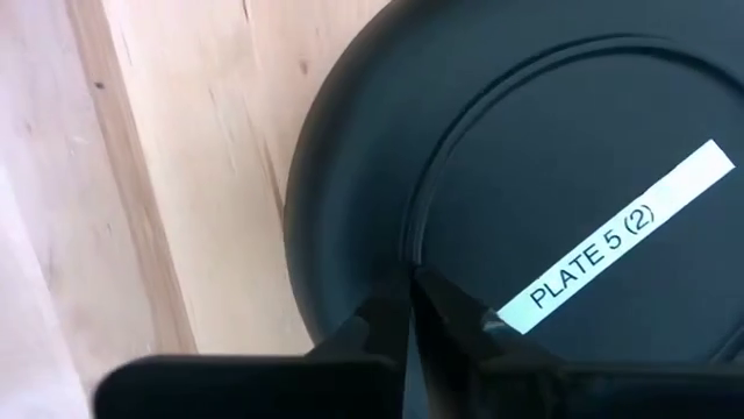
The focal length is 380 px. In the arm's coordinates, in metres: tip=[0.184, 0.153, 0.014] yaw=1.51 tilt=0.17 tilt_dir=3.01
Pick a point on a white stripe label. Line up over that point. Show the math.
White stripe label: at (706, 167)
Spot straight below the gripper: (408, 266)
Error right in the image: about 0.098 m
Error up in the image: about 0.030 m
Image right, in the arm's axes = (cos(yaw), sin(yaw)) = (cos(1.51), sin(1.51)) = (0.061, 0.998)
Image up, in the arm's axes = (-sin(yaw), cos(yaw)) = (-0.998, 0.061)
Move = error right * image right + error up * image up = 0.098 * (0.061, 0.998) + 0.030 * (-0.998, 0.061) = (-0.024, 0.100) m
Target = tip + move = (0.184, 0.153) + (-0.024, 0.100) = (0.160, 0.253) m
Length of the move = sqrt((-0.024)^2 + 0.100^2) = 0.103 m
Lined up before the move (within 0.02 m)? 0.103 >= 0.02, so no
